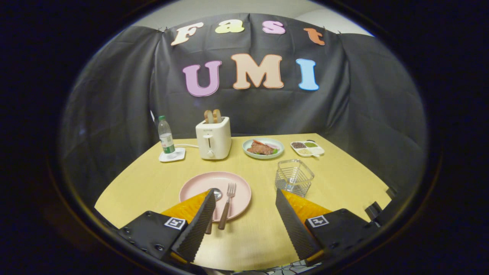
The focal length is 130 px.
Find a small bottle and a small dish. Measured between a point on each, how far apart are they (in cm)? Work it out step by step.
Small bottle: pixel (163, 127), depth ≈ 47.6 cm
Small dish: pixel (274, 143), depth ≈ 65.4 cm
Difference across the image ≈ 53.0 cm
Depth difference = 65.4 - 47.6 = 17.8 cm
Straight-line distance = sqrt(difference across the image^2 + depth difference^2) = sqrt(53.0^2 + 17.8^2) = 55.9 cm
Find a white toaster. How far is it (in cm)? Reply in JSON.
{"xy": [212, 133], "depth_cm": 47.1}
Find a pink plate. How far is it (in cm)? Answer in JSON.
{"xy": [212, 180], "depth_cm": 39.1}
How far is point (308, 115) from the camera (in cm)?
82.5
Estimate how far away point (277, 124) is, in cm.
87.1
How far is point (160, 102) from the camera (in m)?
0.783
